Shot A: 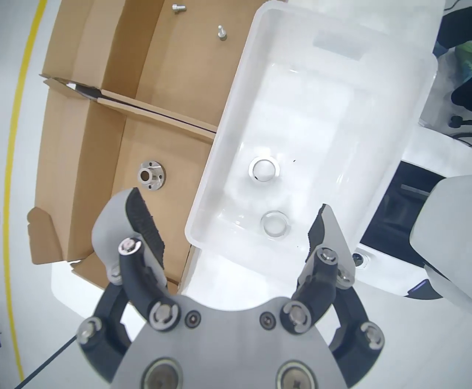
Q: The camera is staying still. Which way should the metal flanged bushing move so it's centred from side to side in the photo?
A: right
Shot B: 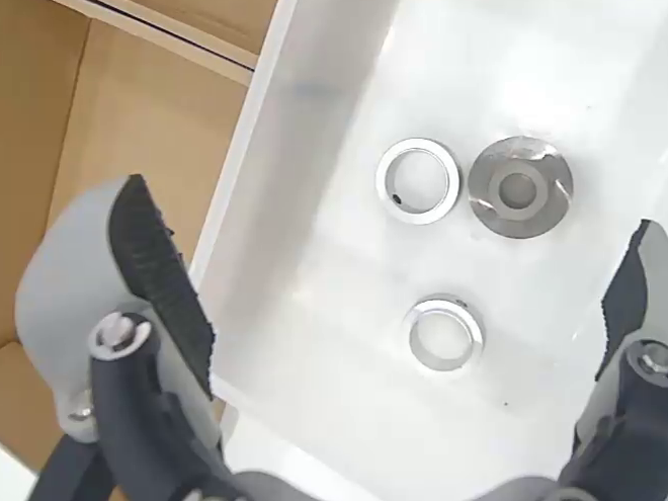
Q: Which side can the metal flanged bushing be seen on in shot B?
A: right
